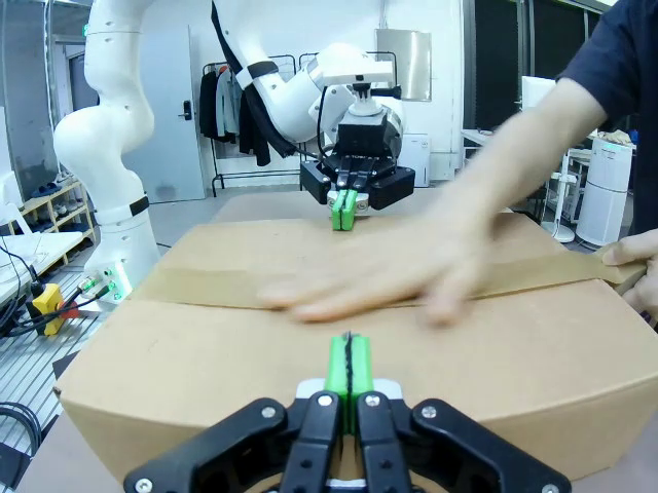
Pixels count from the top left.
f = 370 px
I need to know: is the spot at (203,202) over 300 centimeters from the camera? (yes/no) Yes.
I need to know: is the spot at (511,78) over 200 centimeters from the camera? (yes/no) Yes.
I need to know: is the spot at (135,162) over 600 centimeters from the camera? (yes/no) No.
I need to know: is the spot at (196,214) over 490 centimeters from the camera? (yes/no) No.
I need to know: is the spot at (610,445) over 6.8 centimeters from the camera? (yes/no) Yes.
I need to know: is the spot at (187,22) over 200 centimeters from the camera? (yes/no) Yes.
